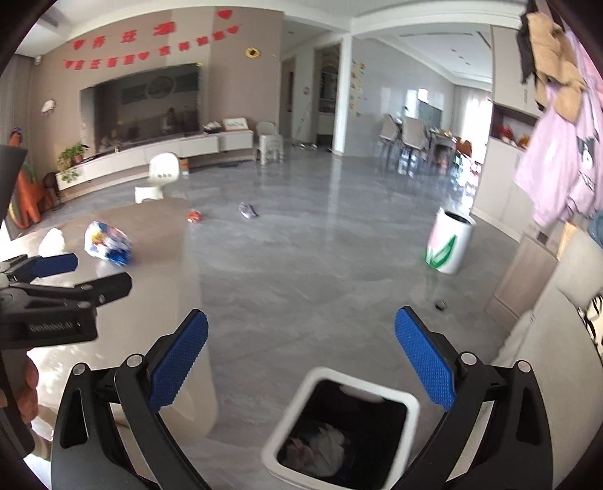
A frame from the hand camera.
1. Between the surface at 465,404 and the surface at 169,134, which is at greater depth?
the surface at 169,134
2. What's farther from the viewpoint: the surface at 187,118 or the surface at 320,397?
the surface at 187,118
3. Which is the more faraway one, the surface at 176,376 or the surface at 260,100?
the surface at 260,100
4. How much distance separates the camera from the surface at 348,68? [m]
2.79 meters
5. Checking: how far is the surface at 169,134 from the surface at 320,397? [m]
2.90 meters
